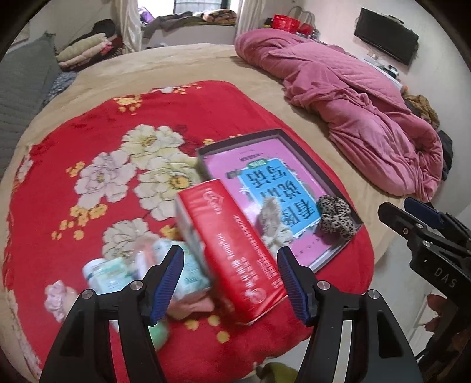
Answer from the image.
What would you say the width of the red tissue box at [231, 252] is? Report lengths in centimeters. I'd say 7.5 centimeters.
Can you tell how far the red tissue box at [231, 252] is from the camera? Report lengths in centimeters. Approximately 19.6 centimeters.
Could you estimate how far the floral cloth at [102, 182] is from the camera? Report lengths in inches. About 12.4 inches.
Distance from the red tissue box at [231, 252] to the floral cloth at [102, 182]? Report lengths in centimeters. approx 31.6 centimeters
